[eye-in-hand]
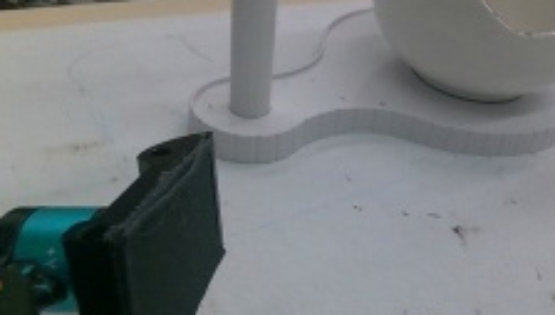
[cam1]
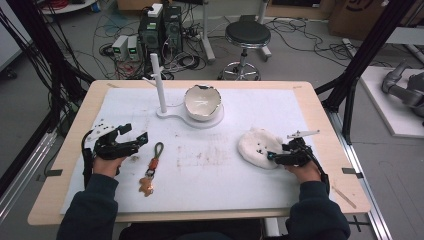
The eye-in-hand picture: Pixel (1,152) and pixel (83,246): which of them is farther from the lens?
pixel (1,152)
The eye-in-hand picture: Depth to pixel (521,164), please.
28 centimetres
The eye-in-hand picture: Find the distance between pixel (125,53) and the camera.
34 centimetres
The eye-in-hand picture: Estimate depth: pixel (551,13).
31 centimetres
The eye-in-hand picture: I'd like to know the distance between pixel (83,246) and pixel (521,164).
26 centimetres
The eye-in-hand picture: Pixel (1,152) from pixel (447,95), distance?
22 centimetres
